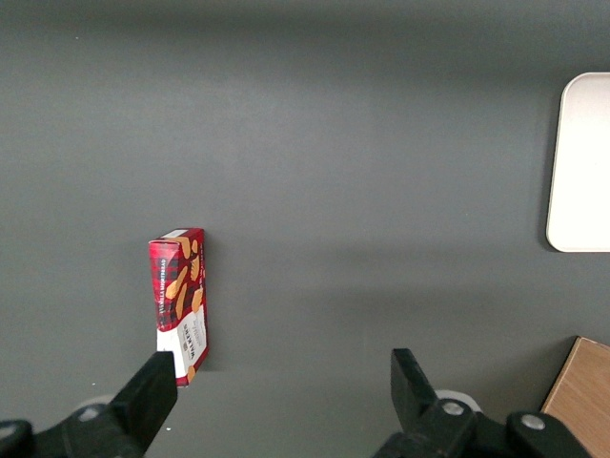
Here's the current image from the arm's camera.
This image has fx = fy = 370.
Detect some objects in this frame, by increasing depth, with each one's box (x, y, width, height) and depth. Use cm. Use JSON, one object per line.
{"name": "red shortbread cookie box", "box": [149, 228, 60, 158], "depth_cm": 45.1}
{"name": "brown wooden block", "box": [542, 337, 68, 121], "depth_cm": 53.7}
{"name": "white rectangular tray", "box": [547, 73, 63, 179], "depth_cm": 55.1}

